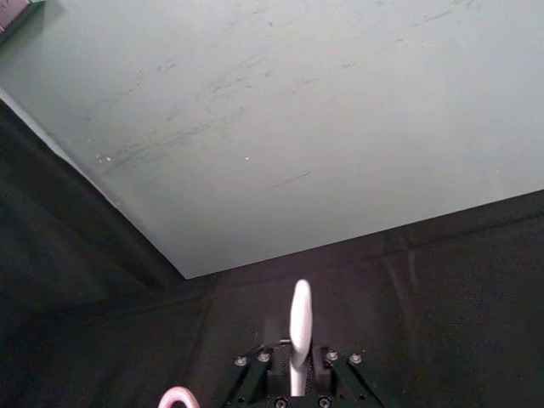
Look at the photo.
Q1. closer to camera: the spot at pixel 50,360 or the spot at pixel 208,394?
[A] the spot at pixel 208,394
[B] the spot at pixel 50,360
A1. A

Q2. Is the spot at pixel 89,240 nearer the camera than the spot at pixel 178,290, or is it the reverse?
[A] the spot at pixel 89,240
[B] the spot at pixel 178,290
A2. B

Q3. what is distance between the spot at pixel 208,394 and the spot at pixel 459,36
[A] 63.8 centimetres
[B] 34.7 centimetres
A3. A

